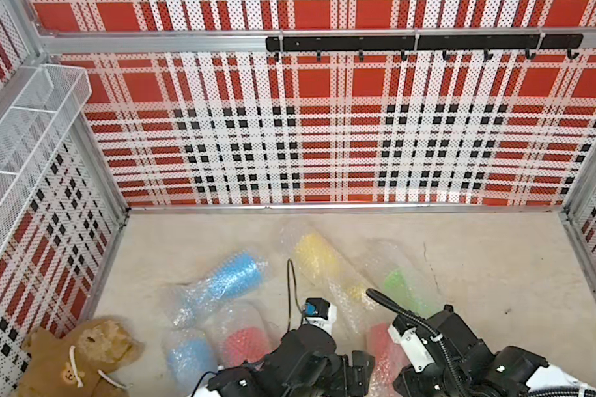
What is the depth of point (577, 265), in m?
1.126
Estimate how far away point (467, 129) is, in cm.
111.5
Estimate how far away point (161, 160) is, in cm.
116.2
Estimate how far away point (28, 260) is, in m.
0.908
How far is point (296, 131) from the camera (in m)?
1.114
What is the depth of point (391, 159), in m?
1.191
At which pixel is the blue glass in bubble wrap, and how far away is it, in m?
(240, 271), 1.010 m
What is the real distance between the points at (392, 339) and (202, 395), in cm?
33.6
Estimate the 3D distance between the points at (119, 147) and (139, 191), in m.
0.141
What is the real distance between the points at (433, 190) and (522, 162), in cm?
22.7
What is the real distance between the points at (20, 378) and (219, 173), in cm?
62.0
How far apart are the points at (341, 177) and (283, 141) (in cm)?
19.1
